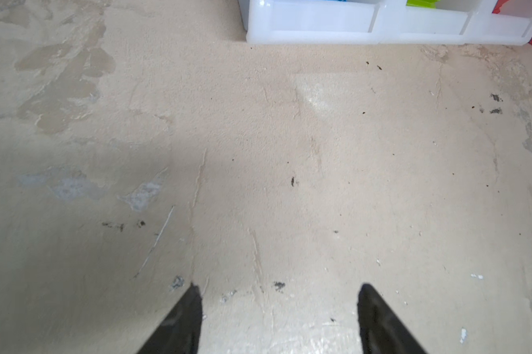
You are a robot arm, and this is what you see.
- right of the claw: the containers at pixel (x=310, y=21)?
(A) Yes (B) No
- A
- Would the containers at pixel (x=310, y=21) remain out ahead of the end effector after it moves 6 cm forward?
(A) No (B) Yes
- B
